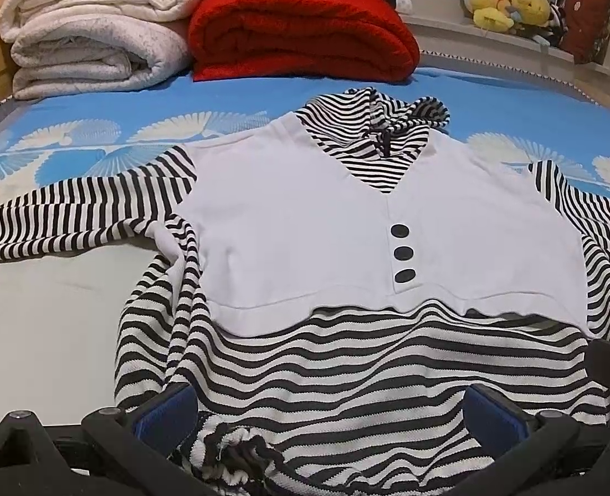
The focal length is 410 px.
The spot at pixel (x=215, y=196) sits 0.48m from the camera.
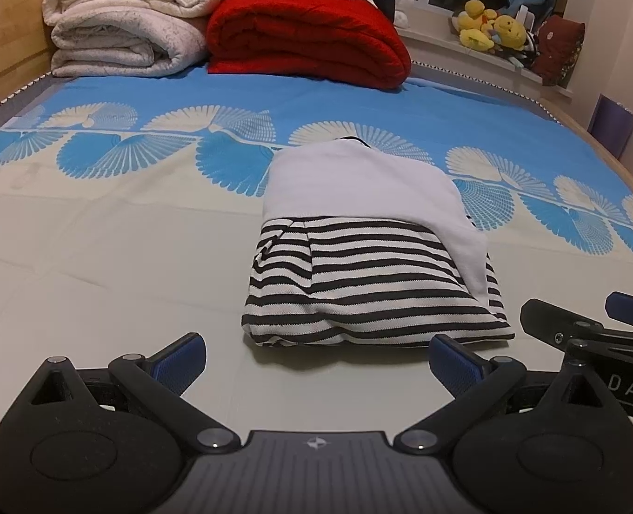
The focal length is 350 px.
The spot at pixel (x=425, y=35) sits 1.17m from the camera.
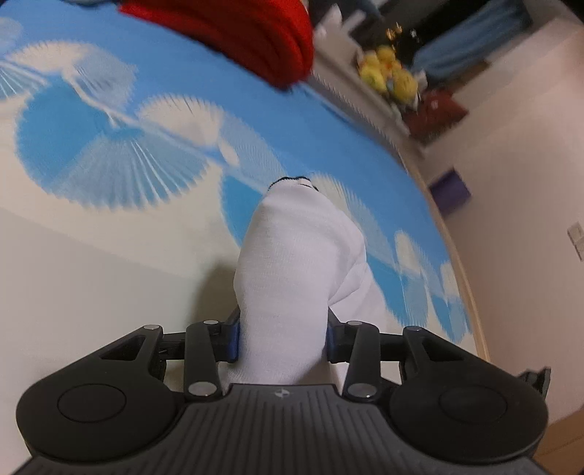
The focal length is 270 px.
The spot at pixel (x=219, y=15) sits 0.47m from the camera.
